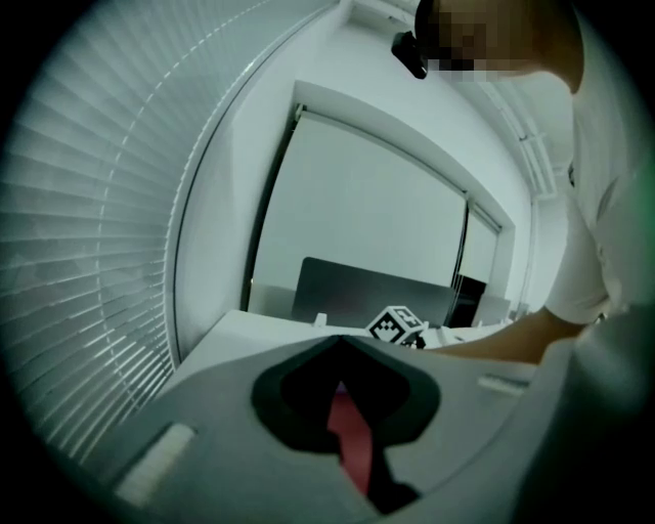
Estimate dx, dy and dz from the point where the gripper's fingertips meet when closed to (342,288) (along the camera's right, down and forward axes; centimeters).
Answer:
(3.1, 5.1, 45.2)

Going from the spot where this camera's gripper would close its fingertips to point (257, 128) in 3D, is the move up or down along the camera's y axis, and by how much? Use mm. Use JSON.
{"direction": "up", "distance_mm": 497}

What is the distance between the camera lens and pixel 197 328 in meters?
0.33

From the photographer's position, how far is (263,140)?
0.49 m

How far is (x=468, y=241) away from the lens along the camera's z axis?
107.8cm

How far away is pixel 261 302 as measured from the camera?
0.69 m

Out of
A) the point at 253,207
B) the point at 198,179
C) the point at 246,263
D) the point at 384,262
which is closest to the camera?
the point at 198,179

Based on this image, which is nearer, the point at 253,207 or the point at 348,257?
the point at 253,207

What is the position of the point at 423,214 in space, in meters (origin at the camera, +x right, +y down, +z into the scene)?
(0.578, -0.289, 0.875)

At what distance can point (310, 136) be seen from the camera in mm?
674

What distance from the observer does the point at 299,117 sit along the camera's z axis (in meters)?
0.66

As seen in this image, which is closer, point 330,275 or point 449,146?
point 330,275

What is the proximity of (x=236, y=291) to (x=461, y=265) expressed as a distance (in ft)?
5.22

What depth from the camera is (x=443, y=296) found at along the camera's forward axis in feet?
2.28

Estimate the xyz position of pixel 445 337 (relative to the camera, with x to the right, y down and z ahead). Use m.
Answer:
(0.563, 0.384, 0.615)

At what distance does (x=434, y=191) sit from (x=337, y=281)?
3.052 feet

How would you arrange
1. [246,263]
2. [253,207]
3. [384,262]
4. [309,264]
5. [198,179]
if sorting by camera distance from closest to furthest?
[198,179] → [309,264] → [253,207] → [246,263] → [384,262]

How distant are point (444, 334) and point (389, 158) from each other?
40.30 inches

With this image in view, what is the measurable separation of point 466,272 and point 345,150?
136.5 centimetres

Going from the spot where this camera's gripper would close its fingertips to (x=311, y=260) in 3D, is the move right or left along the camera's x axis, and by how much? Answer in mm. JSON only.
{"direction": "left", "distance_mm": 77}

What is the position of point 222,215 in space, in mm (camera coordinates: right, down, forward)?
(-321, -131, 390)

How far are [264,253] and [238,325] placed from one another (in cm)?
34.6

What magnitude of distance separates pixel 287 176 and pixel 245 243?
371mm

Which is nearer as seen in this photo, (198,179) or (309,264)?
(198,179)

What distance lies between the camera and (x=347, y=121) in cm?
70.6

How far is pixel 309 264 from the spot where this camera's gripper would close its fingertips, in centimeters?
42.6

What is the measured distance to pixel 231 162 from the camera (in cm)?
34.1
